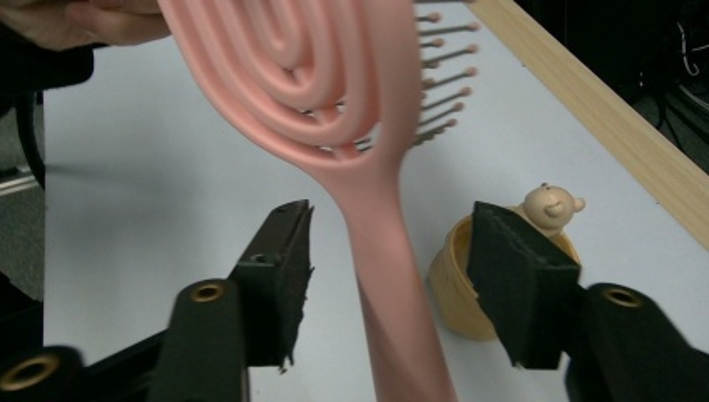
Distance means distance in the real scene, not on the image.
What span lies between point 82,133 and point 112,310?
194 millimetres

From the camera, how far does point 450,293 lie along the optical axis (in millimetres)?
226

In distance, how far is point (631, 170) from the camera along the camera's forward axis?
358 mm

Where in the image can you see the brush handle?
(393, 283)

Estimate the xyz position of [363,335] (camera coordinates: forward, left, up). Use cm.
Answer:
(26.2, -0.7, -9.7)

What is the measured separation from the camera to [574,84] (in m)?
0.408

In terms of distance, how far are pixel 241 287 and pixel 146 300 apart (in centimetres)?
25.3

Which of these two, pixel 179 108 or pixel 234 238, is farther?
pixel 179 108

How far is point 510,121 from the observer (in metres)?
0.368

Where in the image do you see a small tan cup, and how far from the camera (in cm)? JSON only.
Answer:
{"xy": [455, 283], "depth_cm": 21.3}

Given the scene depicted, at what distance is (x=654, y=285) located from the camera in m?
0.282

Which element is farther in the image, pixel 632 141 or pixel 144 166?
pixel 632 141

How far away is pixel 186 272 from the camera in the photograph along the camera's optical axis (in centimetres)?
28.6

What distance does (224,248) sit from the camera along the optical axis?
297mm

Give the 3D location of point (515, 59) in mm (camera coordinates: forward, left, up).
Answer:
(417, -187, 163)

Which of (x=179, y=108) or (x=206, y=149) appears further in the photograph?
(x=179, y=108)

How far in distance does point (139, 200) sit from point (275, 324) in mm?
304

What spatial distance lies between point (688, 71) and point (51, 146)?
1.734 metres

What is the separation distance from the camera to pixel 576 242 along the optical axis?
0.300 metres
